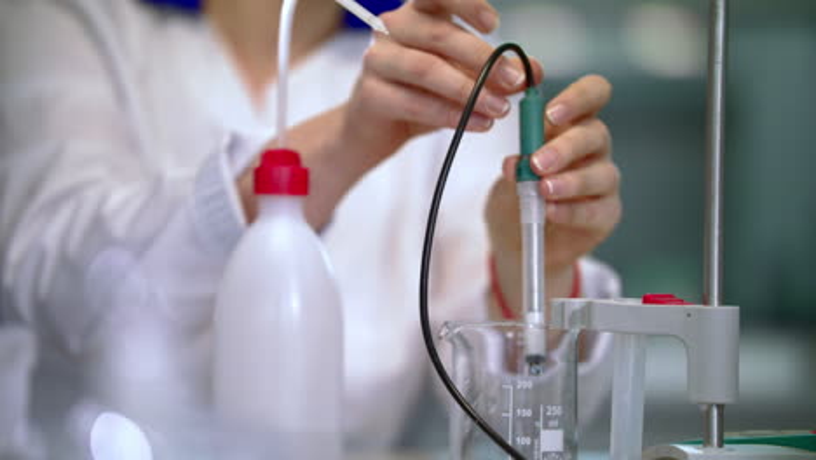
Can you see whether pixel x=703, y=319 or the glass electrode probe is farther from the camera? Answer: glass electrode probe
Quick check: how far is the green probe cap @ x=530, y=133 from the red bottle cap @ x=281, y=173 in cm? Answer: 14.2
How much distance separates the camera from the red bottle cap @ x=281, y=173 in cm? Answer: 61.6
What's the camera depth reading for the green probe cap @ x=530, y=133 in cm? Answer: 61.1
